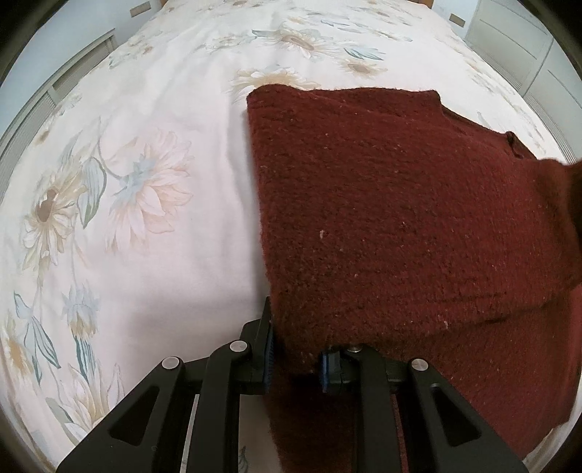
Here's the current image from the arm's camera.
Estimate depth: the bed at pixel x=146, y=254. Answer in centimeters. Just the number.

11

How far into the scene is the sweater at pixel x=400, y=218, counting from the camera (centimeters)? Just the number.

11

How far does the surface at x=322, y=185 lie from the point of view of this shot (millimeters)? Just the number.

110

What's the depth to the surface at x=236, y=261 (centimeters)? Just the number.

11

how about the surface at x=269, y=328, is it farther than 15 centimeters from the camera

No.

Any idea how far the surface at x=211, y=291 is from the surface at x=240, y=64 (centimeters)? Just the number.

23

